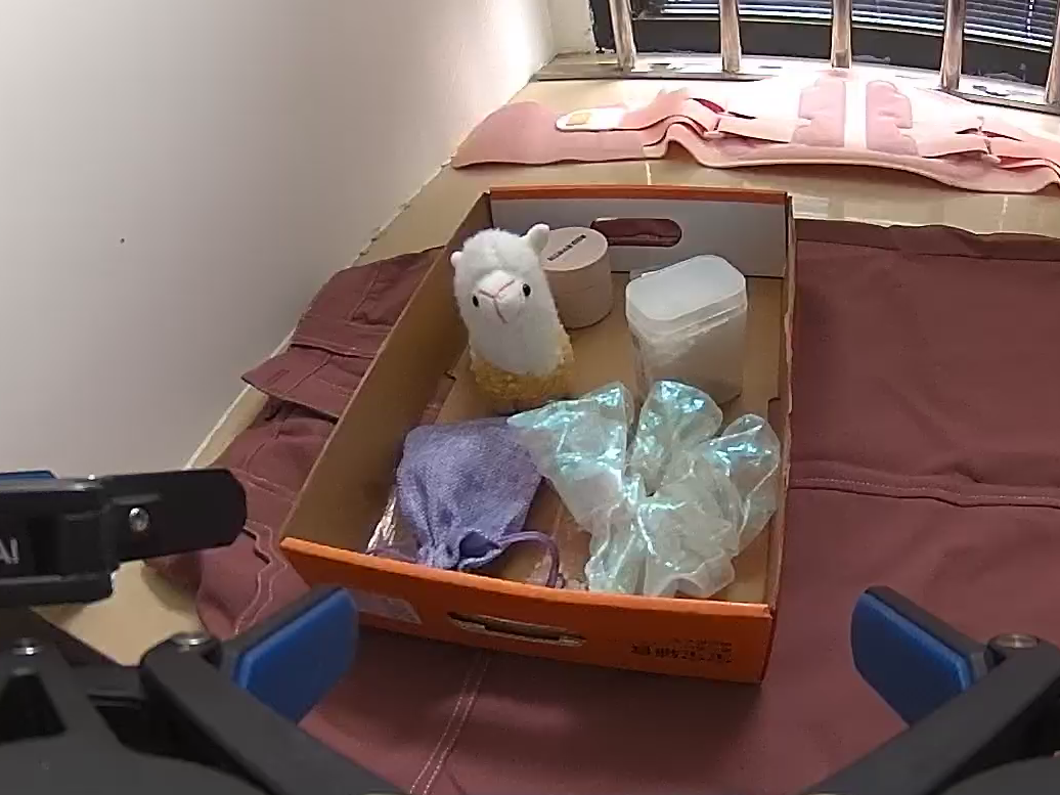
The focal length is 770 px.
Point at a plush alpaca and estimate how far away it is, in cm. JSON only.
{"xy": [506, 307], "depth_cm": 37.9}
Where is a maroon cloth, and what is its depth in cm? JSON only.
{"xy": [1058, 441], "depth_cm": 39.6}
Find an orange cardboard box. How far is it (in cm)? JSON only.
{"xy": [342, 515], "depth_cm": 37.3}
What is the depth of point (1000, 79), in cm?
77.4
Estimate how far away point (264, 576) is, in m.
0.379
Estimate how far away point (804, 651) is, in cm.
33.5
